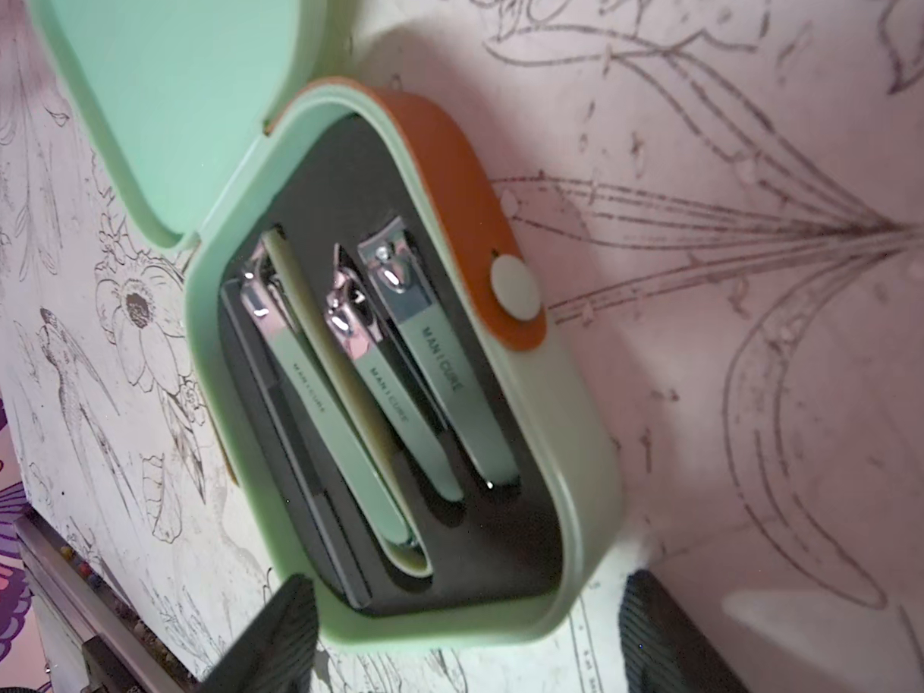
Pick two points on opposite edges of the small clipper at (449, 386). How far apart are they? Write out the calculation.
Physical size ≈ 5.3 cm
Edge pixels: (377, 234), (497, 485)
Apparent size = sqrt((497 - 377)^2 + (485 - 234)^2) = 278 px
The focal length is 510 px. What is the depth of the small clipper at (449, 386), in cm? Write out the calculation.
Distance = focal length * physical size / apparent size = 510 * 5.3 / 278 = 9.7 cm
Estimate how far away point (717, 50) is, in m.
0.074
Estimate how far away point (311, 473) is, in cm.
13.9
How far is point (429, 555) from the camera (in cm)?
11.4
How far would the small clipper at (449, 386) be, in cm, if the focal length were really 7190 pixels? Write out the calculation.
Distance = focal length * physical size / apparent size = 7190 * 5.3 / 278 = 137.1 cm
